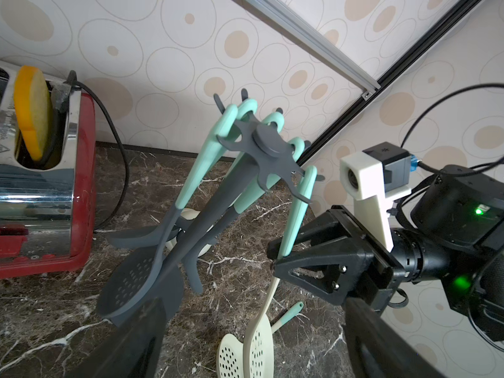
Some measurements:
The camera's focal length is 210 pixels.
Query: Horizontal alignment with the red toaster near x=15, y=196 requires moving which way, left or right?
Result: left
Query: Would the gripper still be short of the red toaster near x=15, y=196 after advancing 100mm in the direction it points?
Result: Yep.
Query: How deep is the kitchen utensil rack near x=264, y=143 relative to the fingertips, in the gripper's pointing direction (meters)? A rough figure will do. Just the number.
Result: 0.10
